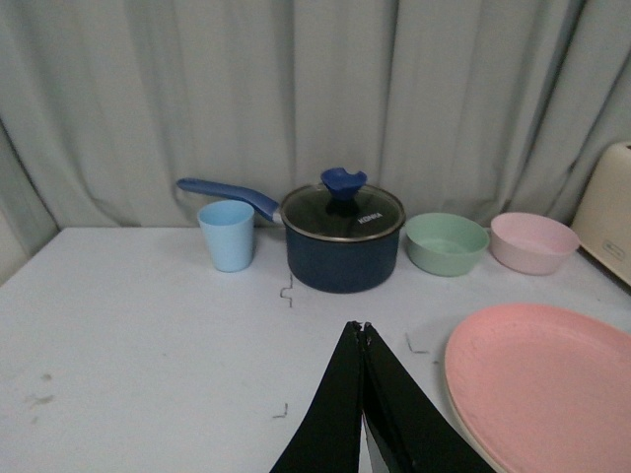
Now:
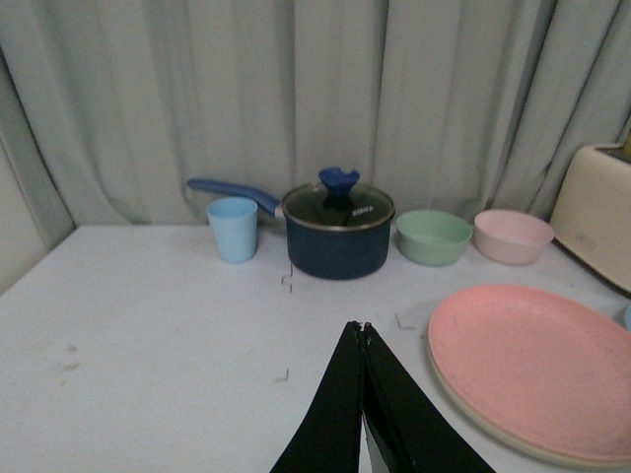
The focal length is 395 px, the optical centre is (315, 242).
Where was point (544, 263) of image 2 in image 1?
[567, 273]
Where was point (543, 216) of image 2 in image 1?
[565, 218]
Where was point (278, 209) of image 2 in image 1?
[276, 214]
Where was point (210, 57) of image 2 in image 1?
[199, 45]
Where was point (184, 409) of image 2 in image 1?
[170, 453]
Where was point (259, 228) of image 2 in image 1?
[257, 231]
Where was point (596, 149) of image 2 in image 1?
[628, 147]
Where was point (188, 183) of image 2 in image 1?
[179, 184]
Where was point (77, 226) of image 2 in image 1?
[61, 228]
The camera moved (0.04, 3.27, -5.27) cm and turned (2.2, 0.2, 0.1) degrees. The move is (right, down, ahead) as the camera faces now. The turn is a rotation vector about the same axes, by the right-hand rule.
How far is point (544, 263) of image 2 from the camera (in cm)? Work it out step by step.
In image 1: (567, 273)
Lens distortion: small
Corrected for the turn = (567, 273) rotated by (-2.2, -0.2, -0.1) degrees = (566, 288)
Parallax in y = 288 − 263 = 25 px
Pixels from centre = 288 − 242 = 46 px
Depth = (focal length × move down − pixels from centre × move ahead) ÷ parallax = (395 × 3.27 − 46 × (-5.27)) ÷ 25 = (1291.65 − (-242.42)) ÷ 25 = 1534.07 ÷ 25 = 61.4 cm
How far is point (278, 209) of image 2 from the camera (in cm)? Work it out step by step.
In image 1: (276, 214)
Lens distortion: small
Corrected for the turn = (276, 214) rotated by (-2.2, -0.2, -0.1) degrees = (275, 229)
Parallax in y = 229 − 209 = 20 px
Pixels from centre = 229 − 242 = -13 px
Depth = (focal length × move down − pixels from centre × move ahead) ÷ parallax = (395 × 3.27 − (-13) × (-5.27)) ÷ 20 = (1291.65 − 68.51) ÷ 20 = 1223.14 ÷ 20 = 61.2 cm
